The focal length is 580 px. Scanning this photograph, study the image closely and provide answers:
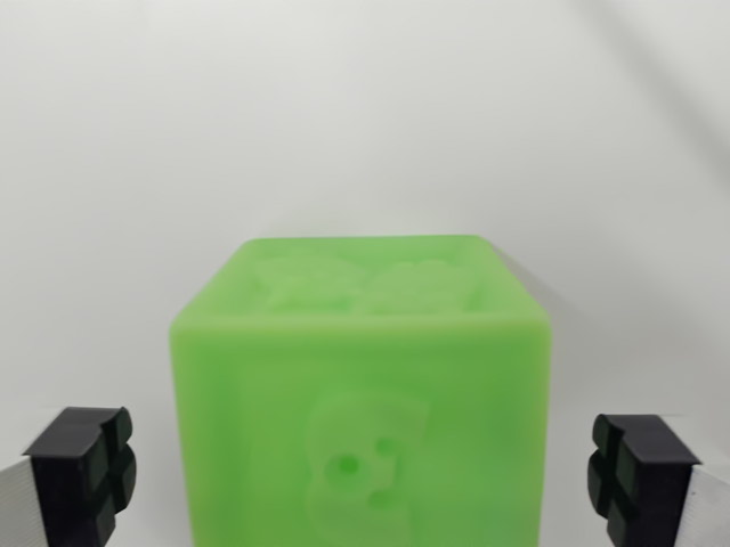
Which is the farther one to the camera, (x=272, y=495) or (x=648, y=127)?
(x=648, y=127)

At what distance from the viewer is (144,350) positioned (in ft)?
0.444

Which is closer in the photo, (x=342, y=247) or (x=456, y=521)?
(x=456, y=521)

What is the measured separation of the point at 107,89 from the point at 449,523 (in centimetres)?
10.5

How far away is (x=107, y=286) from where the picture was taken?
131 millimetres

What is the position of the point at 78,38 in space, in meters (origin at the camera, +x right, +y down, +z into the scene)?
(-0.059, -0.048, 0.117)

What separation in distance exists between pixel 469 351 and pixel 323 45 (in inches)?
2.83

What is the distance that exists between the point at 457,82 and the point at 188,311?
7.2cm

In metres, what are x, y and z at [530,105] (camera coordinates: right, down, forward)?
(0.033, -0.035, 0.120)

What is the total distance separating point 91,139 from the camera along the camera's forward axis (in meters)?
0.122

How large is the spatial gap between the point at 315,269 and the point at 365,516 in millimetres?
42

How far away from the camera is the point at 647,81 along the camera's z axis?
119 millimetres

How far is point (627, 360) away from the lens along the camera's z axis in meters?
0.136

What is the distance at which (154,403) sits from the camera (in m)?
0.139

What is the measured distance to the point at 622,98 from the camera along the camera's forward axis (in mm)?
120

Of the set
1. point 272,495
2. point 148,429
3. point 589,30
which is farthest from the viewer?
point 148,429

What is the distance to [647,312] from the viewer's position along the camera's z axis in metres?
0.133

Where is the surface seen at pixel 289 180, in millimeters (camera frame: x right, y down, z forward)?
(-18, -20, 125)

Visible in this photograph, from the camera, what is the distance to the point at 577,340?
13.5 centimetres

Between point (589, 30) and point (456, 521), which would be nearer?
point (456, 521)

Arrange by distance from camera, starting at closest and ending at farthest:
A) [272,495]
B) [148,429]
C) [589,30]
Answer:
[272,495] < [589,30] < [148,429]

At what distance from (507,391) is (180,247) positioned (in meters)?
0.081

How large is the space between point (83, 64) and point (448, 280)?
86 mm
